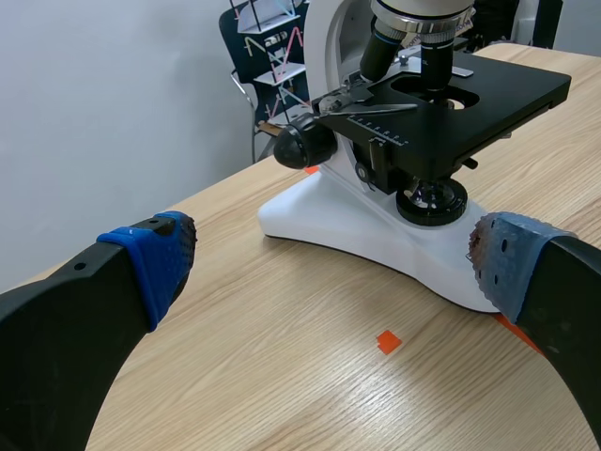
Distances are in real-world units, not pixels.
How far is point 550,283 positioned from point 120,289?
0.100 metres

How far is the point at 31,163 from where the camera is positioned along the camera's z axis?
1230 mm

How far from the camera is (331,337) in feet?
1.178

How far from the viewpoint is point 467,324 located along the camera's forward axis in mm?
338

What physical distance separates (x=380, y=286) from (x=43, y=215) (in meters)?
1.383

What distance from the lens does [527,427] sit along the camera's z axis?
0.270 metres

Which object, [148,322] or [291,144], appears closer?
[148,322]

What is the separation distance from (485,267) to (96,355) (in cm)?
10.4

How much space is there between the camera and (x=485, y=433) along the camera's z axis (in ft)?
0.895

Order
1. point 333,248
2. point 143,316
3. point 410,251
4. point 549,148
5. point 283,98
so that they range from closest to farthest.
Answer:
point 143,316 → point 410,251 → point 333,248 → point 549,148 → point 283,98

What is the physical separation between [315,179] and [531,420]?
1.000ft

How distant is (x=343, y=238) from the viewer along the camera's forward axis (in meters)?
0.401

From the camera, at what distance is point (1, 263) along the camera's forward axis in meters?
1.295

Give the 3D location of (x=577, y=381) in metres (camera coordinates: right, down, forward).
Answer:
(0.061, 0.033, 0.081)

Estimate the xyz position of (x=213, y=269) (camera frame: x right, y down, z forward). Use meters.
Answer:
(-0.113, 0.046, 0.465)

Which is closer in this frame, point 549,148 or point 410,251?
point 410,251

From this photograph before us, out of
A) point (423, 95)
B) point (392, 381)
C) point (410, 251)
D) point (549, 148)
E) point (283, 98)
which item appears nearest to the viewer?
point (423, 95)

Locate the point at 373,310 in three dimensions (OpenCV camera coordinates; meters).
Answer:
(0.070, 0.079, 0.371)

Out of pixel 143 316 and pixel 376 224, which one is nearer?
pixel 143 316

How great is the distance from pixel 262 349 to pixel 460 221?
0.739 ft

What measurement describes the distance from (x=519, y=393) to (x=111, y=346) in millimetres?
312

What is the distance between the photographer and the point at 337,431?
0.974 feet

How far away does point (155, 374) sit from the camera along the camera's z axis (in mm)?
373
